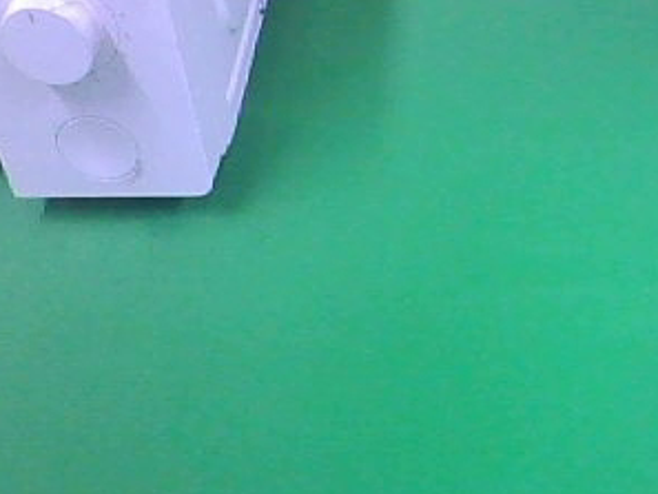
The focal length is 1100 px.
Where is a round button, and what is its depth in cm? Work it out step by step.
Pixel: (98, 145)
Opposite edges: (58, 148), (138, 148)
Size in pixels = 138 - 58 = 80 px
Actual size ≈ 3.4 cm
Depth = focal length * actual size / size in pixels = 1100 * 3.4 / 80 = 46.8 cm
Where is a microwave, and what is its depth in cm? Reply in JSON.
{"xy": [43, 1], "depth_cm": 42.7}
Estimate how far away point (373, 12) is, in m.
0.64
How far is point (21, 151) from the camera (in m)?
0.49
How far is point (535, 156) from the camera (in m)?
0.55
